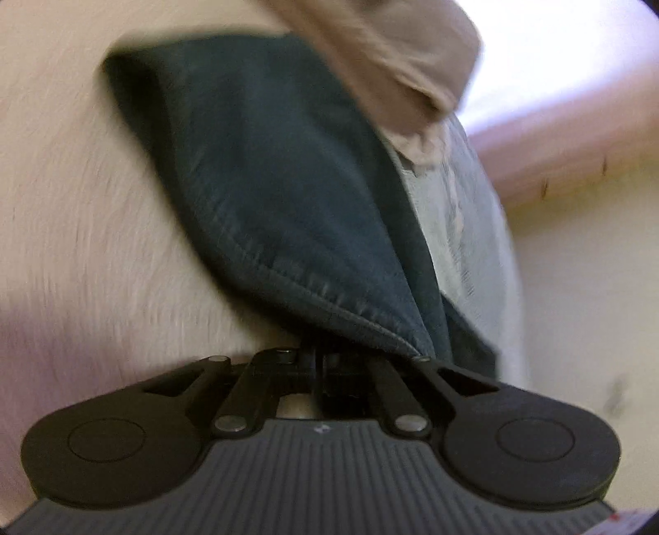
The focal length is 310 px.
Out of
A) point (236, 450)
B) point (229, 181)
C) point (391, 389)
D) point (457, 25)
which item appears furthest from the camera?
point (457, 25)

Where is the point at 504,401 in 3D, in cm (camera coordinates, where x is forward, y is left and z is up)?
(6.5, -4.5, -3.4)

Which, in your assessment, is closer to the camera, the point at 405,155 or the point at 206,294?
the point at 206,294

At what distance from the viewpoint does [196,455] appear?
0.050m

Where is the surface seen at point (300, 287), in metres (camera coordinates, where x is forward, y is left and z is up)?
(0.107, 0.009, -0.006)

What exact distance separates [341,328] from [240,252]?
0.144 ft

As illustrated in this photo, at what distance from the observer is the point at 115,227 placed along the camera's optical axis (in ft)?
0.303

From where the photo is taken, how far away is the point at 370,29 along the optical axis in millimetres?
235

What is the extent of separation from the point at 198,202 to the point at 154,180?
0.025 m

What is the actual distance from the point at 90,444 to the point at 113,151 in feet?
0.343

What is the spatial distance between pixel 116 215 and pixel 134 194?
1.2cm

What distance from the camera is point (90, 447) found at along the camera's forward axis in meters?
0.043

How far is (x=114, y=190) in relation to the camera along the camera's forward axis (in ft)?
0.307

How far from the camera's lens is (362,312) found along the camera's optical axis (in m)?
0.109

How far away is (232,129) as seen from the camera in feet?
0.371

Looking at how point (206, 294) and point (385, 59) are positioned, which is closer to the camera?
point (206, 294)

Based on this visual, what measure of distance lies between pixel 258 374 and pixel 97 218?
7.9 centimetres

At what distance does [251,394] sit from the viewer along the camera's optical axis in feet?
0.245

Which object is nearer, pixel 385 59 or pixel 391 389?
pixel 391 389

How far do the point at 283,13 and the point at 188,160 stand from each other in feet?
0.809

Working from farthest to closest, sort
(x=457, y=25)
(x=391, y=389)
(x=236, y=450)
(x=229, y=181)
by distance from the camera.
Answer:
1. (x=457, y=25)
2. (x=229, y=181)
3. (x=391, y=389)
4. (x=236, y=450)

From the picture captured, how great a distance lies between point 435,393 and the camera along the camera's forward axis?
7.6 centimetres

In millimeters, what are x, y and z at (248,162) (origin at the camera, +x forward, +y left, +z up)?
(116, 31, 43)
